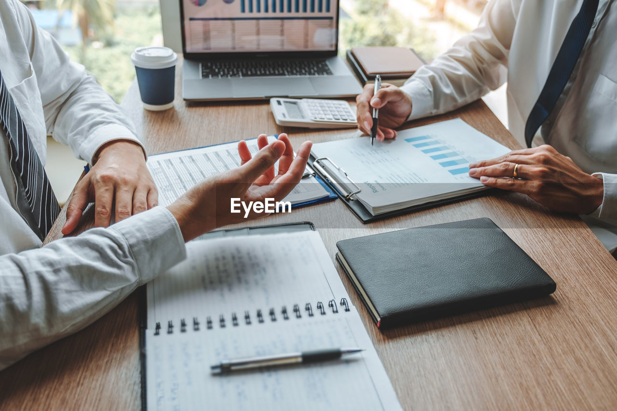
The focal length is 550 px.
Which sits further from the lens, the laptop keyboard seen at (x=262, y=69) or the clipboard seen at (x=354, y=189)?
The laptop keyboard

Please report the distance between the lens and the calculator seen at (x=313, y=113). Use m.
0.863 m

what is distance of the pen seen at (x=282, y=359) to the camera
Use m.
0.494 m

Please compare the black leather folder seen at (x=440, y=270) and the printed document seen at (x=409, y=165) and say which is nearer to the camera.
The black leather folder

